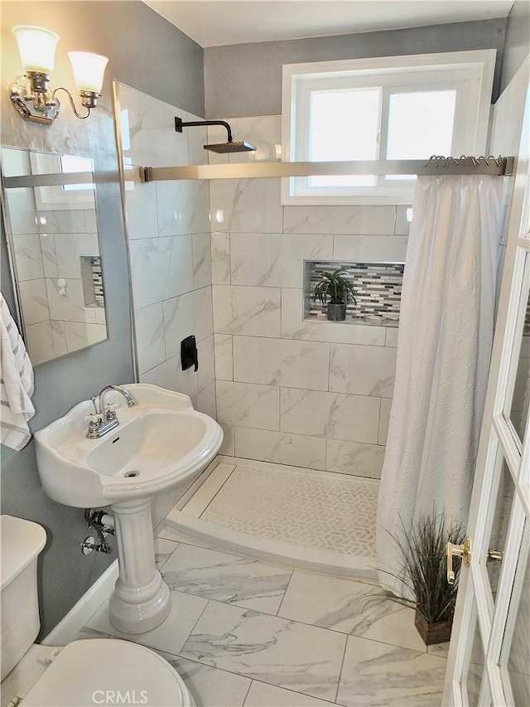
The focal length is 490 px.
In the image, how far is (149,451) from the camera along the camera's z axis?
209 cm

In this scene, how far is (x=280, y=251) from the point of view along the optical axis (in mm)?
2873

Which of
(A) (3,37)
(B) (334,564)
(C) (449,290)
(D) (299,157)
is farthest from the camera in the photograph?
(D) (299,157)

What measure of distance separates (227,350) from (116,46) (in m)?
1.72

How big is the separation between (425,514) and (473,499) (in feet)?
3.21

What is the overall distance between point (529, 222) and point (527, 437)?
417mm

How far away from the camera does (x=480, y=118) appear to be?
94.7 inches

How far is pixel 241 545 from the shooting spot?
8.01ft

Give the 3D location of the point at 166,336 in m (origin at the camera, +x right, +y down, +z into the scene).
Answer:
(-0.51, -0.09, 2.53)

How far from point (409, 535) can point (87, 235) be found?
1.83 m

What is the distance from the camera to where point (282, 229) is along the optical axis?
2834 mm

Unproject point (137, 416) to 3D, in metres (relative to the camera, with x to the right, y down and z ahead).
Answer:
(-0.54, 0.27, 2.06)

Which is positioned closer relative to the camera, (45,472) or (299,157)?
(45,472)

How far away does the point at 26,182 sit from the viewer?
1.60m

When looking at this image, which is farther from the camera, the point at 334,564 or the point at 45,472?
the point at 334,564

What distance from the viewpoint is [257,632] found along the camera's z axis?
2.03 meters

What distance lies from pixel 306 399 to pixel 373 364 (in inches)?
18.8

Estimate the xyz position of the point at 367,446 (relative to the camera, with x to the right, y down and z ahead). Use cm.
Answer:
(63, 57, 301)

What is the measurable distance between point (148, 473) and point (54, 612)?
686mm

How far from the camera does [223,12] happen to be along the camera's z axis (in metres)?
2.27

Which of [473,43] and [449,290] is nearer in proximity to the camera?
[449,290]

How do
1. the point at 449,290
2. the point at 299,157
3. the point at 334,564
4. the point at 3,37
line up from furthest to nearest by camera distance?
the point at 299,157 > the point at 334,564 > the point at 449,290 > the point at 3,37

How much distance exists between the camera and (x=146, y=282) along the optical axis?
2326mm
